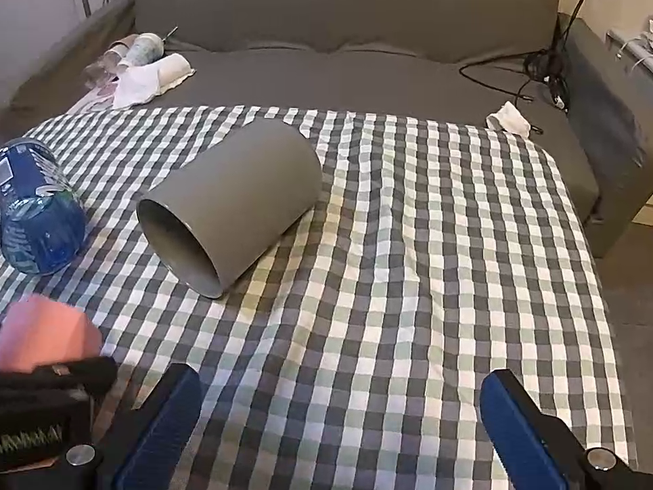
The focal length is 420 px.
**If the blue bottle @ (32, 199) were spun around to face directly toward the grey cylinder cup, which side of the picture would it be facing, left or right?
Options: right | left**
right

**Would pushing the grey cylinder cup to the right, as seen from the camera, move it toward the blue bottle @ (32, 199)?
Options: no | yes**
no

